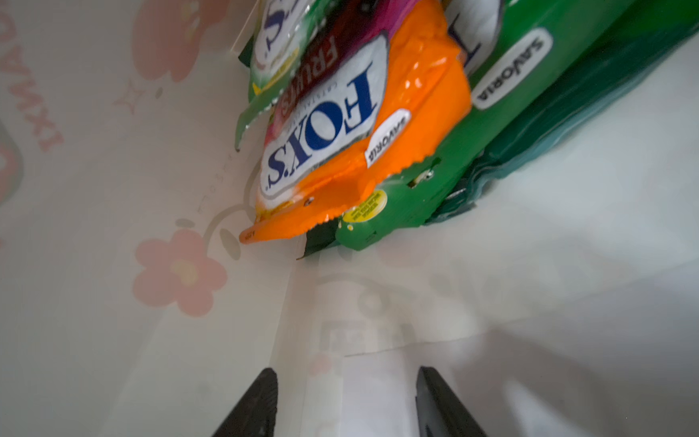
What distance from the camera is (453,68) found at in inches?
2.90

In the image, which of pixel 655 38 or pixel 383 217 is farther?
pixel 383 217

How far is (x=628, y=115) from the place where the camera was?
95mm

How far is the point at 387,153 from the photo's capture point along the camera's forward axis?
3.62 inches

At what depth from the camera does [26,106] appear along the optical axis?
11.4 cm

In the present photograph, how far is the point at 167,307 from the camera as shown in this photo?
5.24 inches

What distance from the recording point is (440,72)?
75 mm

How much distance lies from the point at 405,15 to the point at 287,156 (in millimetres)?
70

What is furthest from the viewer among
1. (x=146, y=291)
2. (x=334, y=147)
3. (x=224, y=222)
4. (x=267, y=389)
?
(x=224, y=222)

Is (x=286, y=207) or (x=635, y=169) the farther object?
(x=286, y=207)

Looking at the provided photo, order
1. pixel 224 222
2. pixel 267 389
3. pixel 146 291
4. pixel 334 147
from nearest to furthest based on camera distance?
pixel 267 389 → pixel 334 147 → pixel 146 291 → pixel 224 222

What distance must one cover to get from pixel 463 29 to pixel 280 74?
71mm

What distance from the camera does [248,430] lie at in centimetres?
6.5

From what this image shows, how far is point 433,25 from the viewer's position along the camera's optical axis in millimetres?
77

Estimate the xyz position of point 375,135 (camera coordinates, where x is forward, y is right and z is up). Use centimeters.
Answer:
(9.3, 0.9, 2.6)

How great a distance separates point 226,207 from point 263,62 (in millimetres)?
92

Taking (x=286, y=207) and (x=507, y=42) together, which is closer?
(x=507, y=42)

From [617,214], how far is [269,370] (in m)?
0.12

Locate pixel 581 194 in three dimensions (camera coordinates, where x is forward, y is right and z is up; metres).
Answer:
(0.097, 0.083, 0.008)

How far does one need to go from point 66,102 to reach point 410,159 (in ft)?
0.52

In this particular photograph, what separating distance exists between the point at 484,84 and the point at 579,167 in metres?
0.05

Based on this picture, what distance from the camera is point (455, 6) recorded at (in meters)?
0.10

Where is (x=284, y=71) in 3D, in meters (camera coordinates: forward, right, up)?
(0.112, -0.027, 0.056)
